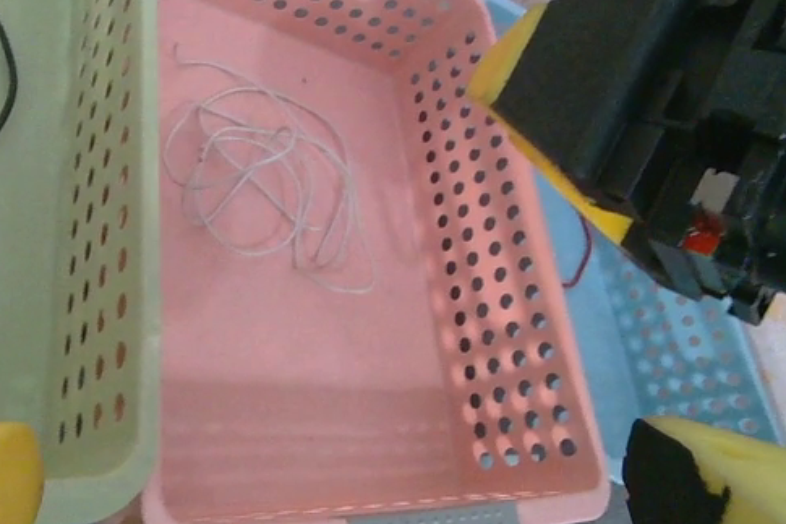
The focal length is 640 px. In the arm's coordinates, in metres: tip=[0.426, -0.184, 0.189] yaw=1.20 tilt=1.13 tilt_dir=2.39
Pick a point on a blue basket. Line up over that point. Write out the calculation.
Blue basket: at (662, 352)
Where the gripper would land: (107, 508)
Error right in the picture ≈ 0.404 m
Error up in the picture ≈ 0.134 m
Picture right, in the arm's axes = (cos(yaw), sin(yaw)) = (cos(1.20), sin(1.20)) = (0.362, 0.932)
Picture up, in the arm's axes = (-sin(yaw), cos(yaw)) = (-0.932, 0.362)
Move = error right · picture right + error up · picture up = 0.404 · (0.362, 0.932) + 0.134 · (-0.932, 0.362) = (0.021, 0.425) m
New position = tip + move = (0.426, -0.184) + (0.021, 0.425) = (0.447, 0.241) m
Distance to move = √(0.021² + 0.425²) = 0.426 m
Already lined up (within 0.02 m)? 0.426 ≥ 0.02, so no
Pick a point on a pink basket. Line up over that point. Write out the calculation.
Pink basket: at (410, 416)
Where the gripper would land: (107, 508)
Error right in the picture ≈ 0.178 m
Error up in the picture ≈ 0.063 m
Picture right, in the arm's axes = (cos(yaw), sin(yaw)) = (cos(1.20), sin(1.20)) = (0.362, 0.932)
Picture up, in the arm's axes = (-sin(yaw), cos(yaw)) = (-0.932, 0.362)
Move = error right · picture right + error up · picture up = 0.178 · (0.362, 0.932) + 0.063 · (-0.932, 0.362) = (0.006, 0.189) m
New position = tip + move = (0.426, -0.184) + (0.006, 0.189) = (0.432, 0.005) m
Distance to move = √(0.006² + 0.189²) = 0.189 m
Already lined up (within 0.02 m)? 0.189 ≥ 0.02, so no
